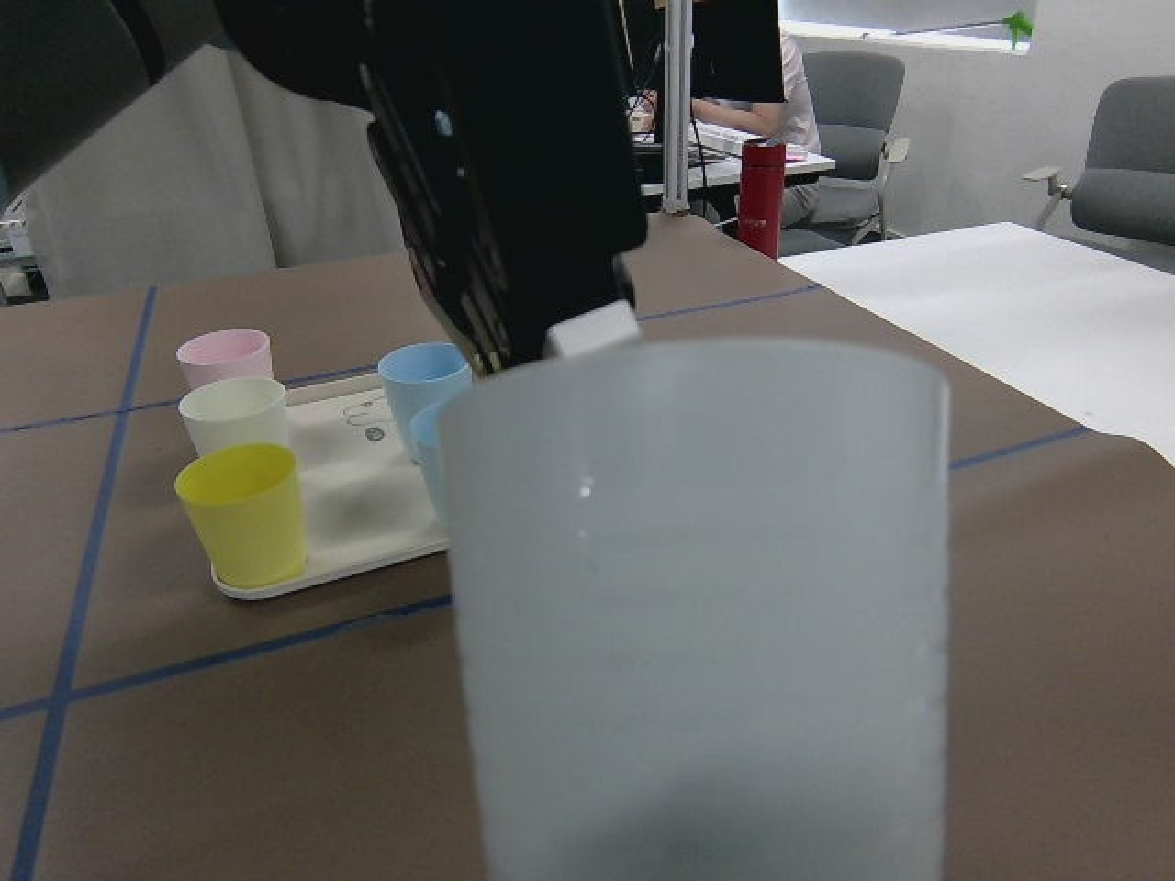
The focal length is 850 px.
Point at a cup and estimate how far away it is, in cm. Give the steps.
Location: (259, 549)
Edge pixels: (231, 447), (251, 586)
Span in pixels = sqrt((251 - 231)^2 + (586 - 447)^2) = 140 px
True span: about 9.7 cm
Depth = focal length * true span / span in pixels = 850 * 9.7 / 140 = 58.9 cm
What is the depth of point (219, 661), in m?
0.53
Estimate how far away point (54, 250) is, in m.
1.60
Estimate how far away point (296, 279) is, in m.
1.17
